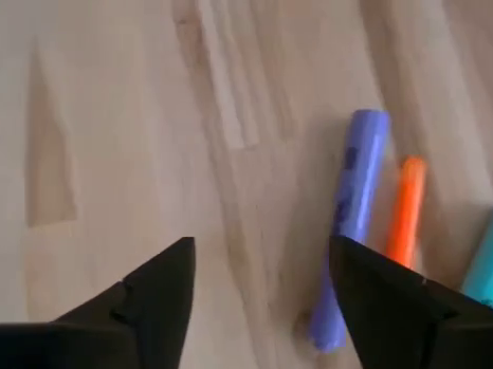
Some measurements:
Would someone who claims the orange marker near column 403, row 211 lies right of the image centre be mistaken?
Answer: no
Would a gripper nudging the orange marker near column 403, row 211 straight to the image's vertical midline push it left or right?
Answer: left
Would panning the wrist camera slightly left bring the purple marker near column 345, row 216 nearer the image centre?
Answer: no
